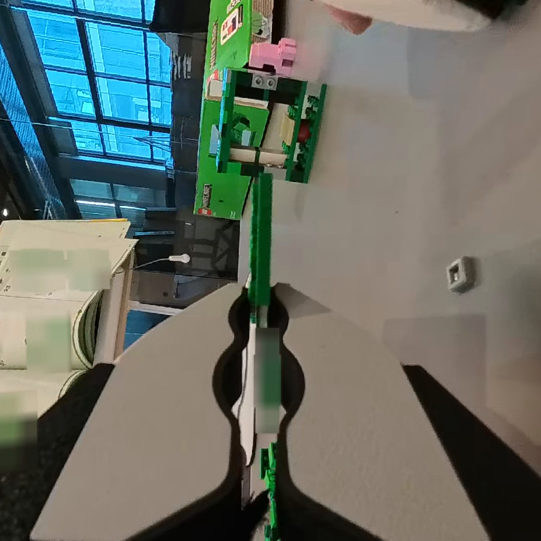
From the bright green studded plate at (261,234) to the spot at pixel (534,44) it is 3.2 inches.
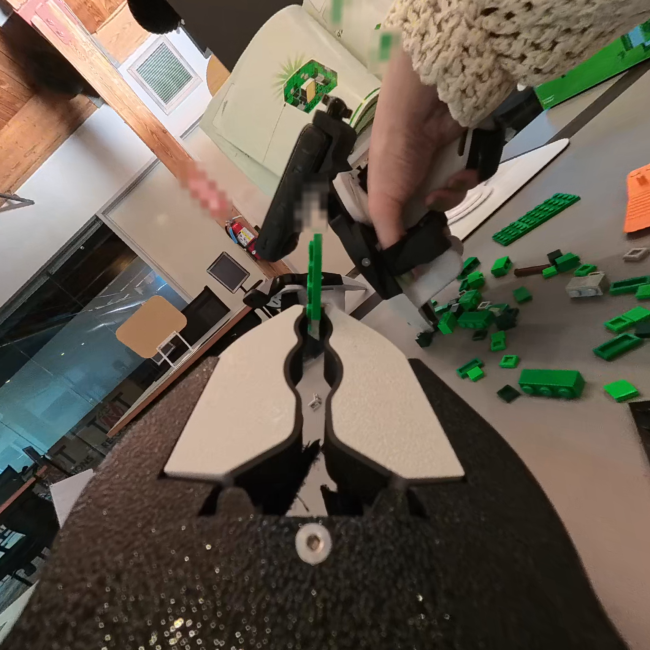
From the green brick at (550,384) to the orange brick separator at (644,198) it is 6.6 inches.
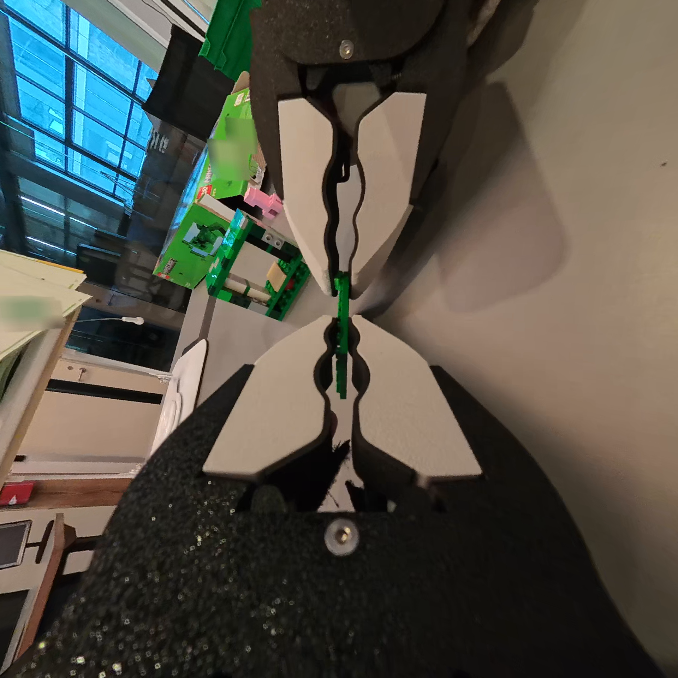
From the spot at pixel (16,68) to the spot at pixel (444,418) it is 237.8 inches.
